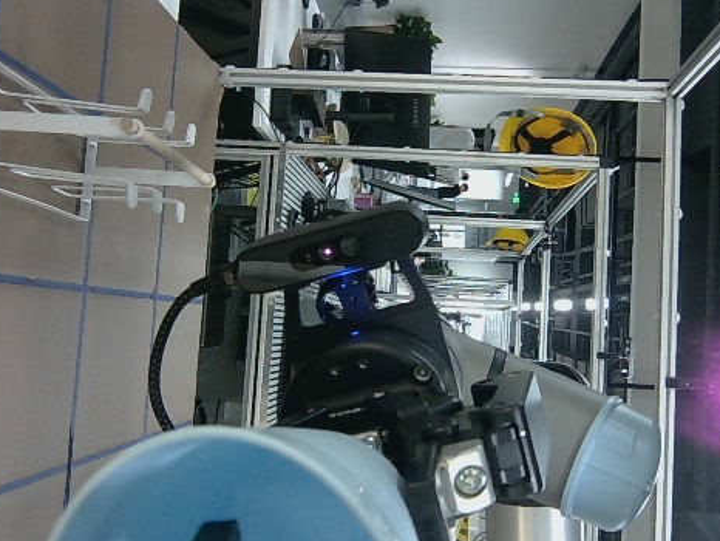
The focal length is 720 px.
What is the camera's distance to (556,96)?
144.4cm

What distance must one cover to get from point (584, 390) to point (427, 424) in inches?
8.24

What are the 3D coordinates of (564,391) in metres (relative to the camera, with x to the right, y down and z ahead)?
(0.115, 0.068, 0.398)

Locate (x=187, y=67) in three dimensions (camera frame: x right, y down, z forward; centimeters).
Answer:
(-31.1, -36.8, 132.0)

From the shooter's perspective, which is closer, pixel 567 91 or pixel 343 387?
pixel 343 387

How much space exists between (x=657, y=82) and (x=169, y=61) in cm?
92.1

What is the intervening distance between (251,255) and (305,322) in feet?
0.12

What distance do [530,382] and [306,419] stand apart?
0.08 m

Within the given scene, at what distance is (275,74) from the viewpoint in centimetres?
148.5

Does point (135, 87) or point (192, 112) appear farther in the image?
point (192, 112)

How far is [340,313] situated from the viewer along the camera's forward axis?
0.31 m

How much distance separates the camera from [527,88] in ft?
4.74

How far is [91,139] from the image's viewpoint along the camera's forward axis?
0.98m

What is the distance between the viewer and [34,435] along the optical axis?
899 mm

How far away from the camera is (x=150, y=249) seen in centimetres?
120.2

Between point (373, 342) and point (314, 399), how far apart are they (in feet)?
0.11

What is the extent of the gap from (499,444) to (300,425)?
0.08 m

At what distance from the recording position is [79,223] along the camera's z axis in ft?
3.20

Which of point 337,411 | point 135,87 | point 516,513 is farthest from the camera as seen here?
point 135,87

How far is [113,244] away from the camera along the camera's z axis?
1073 millimetres

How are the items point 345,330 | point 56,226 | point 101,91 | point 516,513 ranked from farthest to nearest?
point 101,91
point 56,226
point 516,513
point 345,330

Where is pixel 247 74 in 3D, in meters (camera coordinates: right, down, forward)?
(-0.228, -0.400, 1.485)

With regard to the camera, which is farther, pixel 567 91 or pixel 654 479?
pixel 567 91
